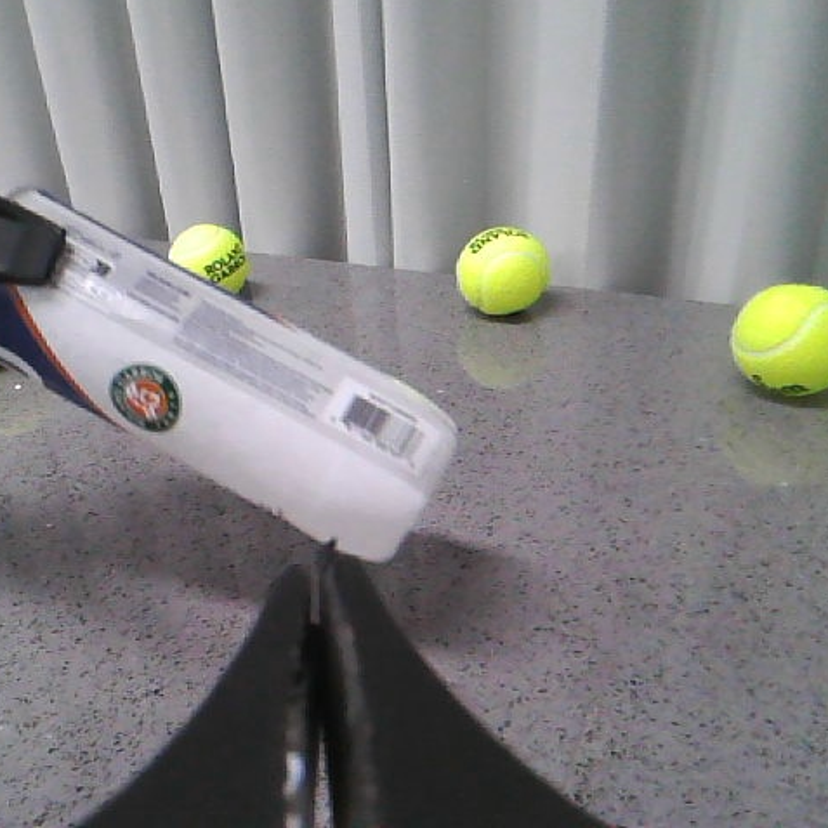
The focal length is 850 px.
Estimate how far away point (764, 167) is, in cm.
61.3
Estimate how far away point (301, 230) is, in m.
0.832
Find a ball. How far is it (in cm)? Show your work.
Position in the image: (506, 262)
Opposite edges: (457, 270), (547, 270)
Size in the image = 547 - 457 = 90 px
Actual size ≈ 6.7 cm
Distance = focal length × actual size / size in the image = 850 × 6.7 / 90 = 63.3 cm
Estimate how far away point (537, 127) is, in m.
0.680
